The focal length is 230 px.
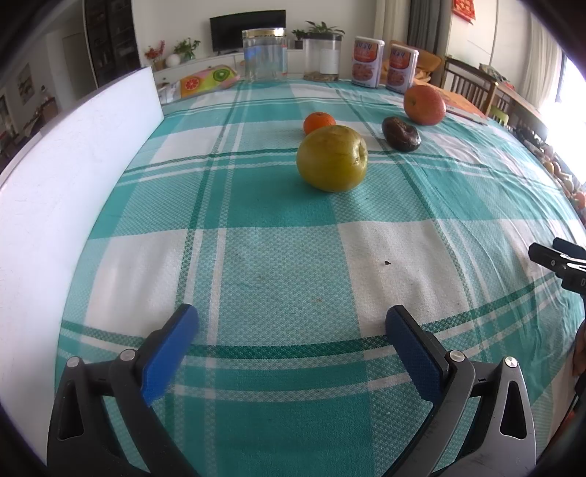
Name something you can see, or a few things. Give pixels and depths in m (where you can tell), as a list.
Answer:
- big red-orange apple [425,105]: 0.236 m
- yellow-green apple [332,159]: 0.135 m
- teal-and-white checked tablecloth [278,206]: 0.158 m
- white board [62,191]
- small orange tangerine [319,122]
- clear jar [264,54]

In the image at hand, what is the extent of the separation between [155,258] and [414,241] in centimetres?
17.5

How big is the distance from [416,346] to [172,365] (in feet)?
0.326

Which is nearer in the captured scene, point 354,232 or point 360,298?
point 360,298

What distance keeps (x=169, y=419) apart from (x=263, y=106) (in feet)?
1.174

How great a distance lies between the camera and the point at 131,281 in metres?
0.120

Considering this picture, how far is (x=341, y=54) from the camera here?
1.207 ft

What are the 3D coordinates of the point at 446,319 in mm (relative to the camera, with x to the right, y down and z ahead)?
(92, 45, 104)

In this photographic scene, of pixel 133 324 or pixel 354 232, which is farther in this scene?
pixel 354 232

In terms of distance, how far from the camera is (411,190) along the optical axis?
170 mm

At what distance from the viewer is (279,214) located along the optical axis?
153 mm

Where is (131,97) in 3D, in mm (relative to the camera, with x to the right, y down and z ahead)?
(-196, -180, 184)

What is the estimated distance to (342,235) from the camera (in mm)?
142

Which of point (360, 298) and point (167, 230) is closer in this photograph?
point (360, 298)

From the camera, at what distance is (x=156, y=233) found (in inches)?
5.66

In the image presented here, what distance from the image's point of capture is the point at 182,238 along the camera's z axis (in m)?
0.140

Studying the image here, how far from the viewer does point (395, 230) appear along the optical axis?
0.145 metres

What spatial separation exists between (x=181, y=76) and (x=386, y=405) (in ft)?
10.072
